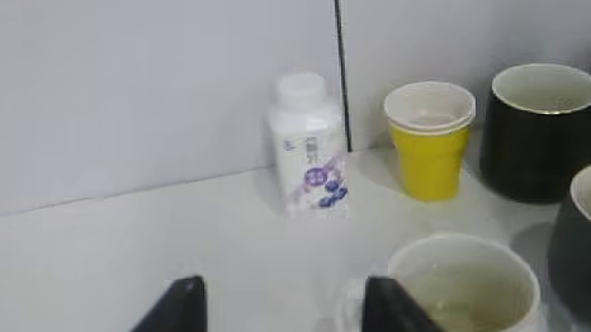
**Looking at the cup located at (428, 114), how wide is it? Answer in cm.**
5.8

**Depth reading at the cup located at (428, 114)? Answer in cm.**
53.2

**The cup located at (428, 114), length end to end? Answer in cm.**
10.1

